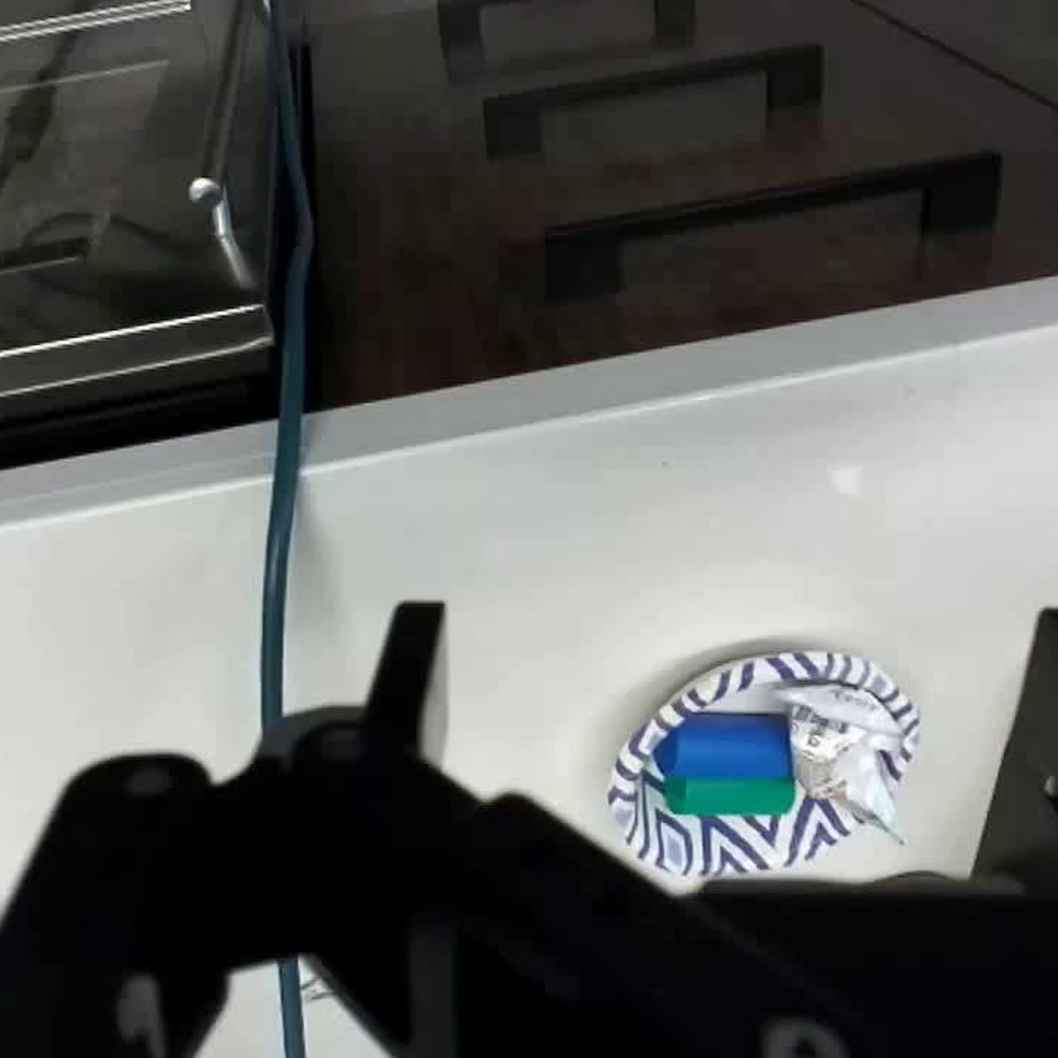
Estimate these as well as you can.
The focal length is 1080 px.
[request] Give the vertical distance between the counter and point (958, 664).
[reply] 0.00 meters
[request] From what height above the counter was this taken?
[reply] 0.35 meters
